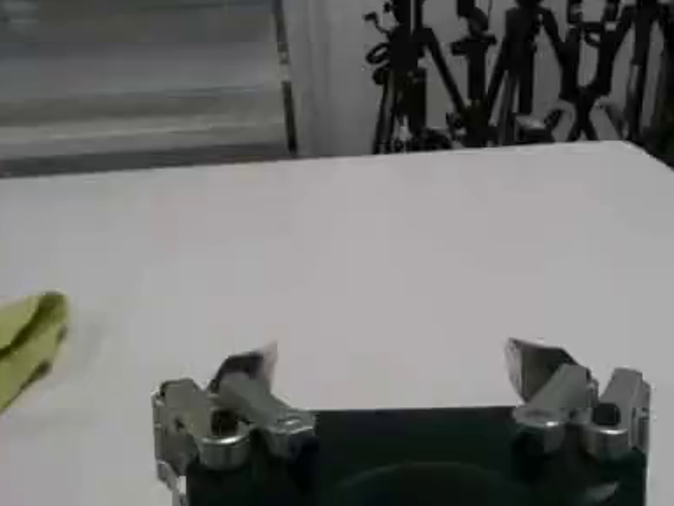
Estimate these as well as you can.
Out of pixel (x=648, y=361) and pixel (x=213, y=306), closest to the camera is pixel (x=648, y=361).
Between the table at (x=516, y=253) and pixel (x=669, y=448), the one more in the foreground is pixel (x=669, y=448).
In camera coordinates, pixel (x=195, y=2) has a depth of 142 centimeters.
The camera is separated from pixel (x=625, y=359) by 33 centimeters.
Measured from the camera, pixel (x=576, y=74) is 133 centimeters away.
